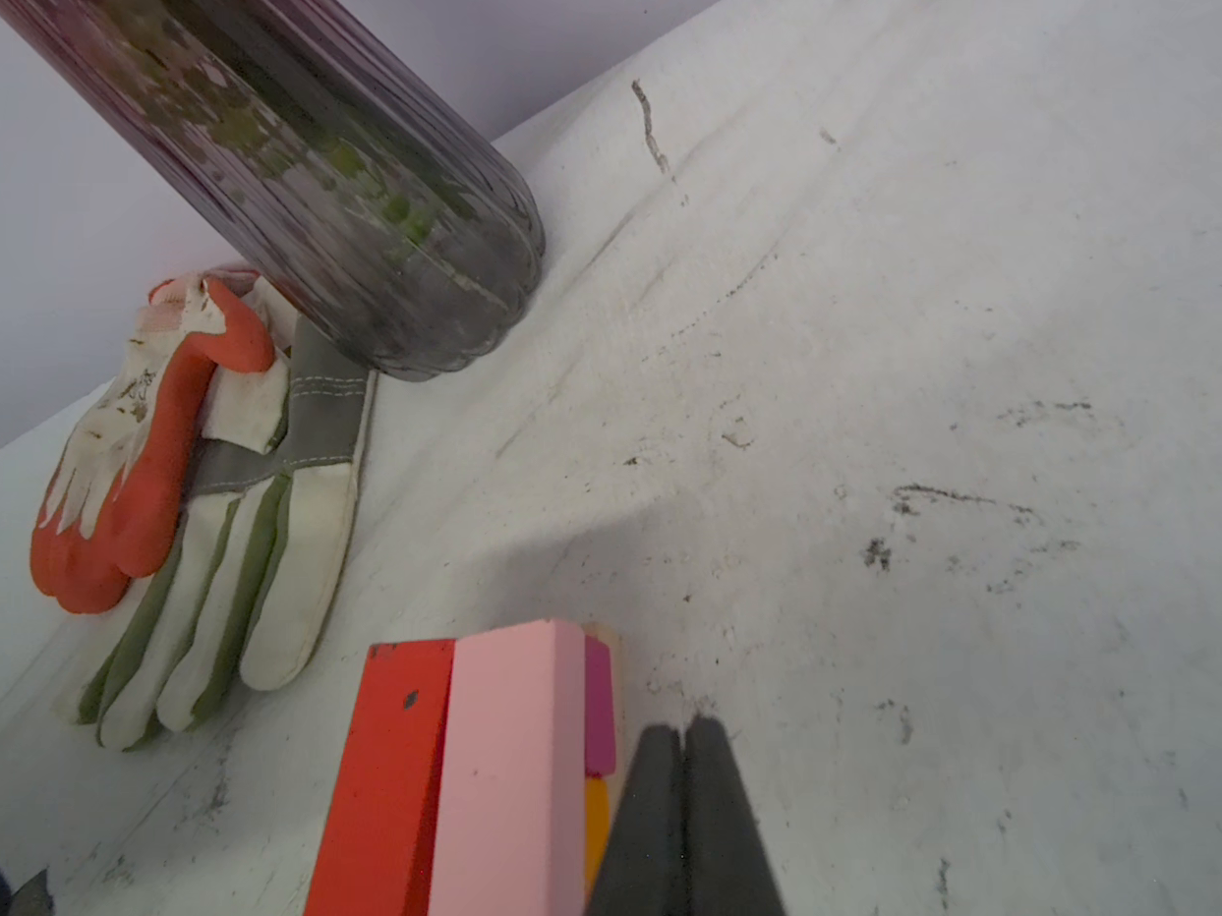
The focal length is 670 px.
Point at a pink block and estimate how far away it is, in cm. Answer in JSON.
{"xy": [506, 851], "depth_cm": 13.6}
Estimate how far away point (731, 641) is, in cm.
18.2
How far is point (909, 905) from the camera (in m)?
0.140
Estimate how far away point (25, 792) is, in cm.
27.0
